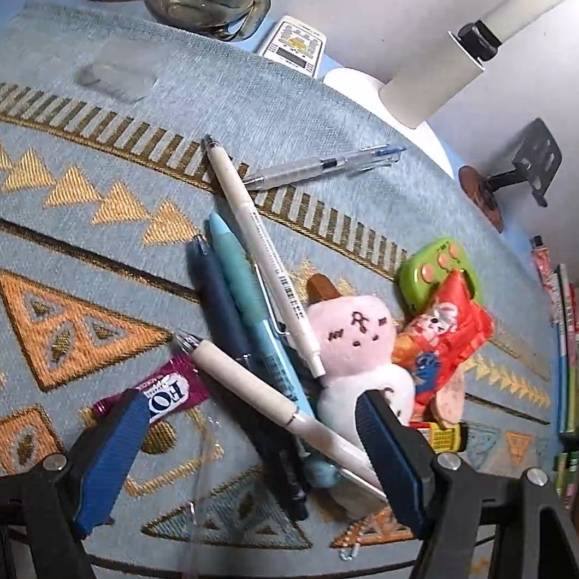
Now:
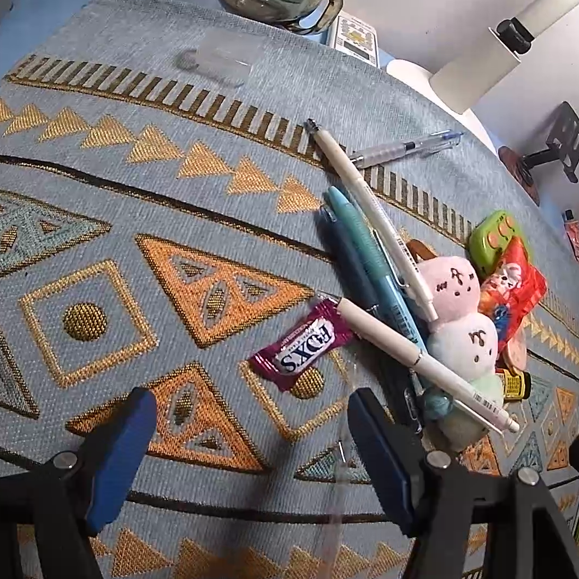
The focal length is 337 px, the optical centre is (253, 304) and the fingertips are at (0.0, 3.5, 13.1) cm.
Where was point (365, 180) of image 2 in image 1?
[261, 204]
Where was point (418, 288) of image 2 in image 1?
[300, 337]
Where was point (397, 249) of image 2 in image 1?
[278, 289]
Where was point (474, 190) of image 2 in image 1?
[414, 214]
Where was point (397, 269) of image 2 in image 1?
[277, 312]
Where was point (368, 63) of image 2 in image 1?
[299, 71]
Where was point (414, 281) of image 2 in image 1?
[296, 328]
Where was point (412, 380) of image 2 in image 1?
[293, 440]
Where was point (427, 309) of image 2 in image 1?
[311, 363]
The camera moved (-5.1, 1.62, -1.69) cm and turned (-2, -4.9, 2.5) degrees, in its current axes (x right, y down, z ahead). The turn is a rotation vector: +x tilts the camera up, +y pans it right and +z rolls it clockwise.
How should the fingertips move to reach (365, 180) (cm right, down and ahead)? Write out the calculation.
In image 1: (261, 204)
Lens distortion: too large to triangulate
Depth by eye ≈ 19.4 cm
Right of the camera ≈ 7.1 cm
Down from the camera ≈ -7.9 cm
From the fingertips = (right, down, depth) - fingertips = (7.1, -7.9, 19.4) - (0.0, 3.5, 13.1) = (7.1, -11.4, 6.3) cm
Between the fingers? no
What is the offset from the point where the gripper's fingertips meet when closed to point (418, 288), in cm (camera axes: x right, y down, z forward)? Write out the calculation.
In image 1: (300, 337)
Lens distortion: too large to triangulate
Depth by eye ≈ 15.6 cm
Right of the camera ≈ 8.4 cm
Down from the camera ≈ -0.8 cm
From the fingertips = (right, down, depth) - fingertips = (8.4, -0.8, 15.6) - (0.0, 3.5, 13.1) = (8.4, -4.3, 2.5) cm
Between the fingers? no
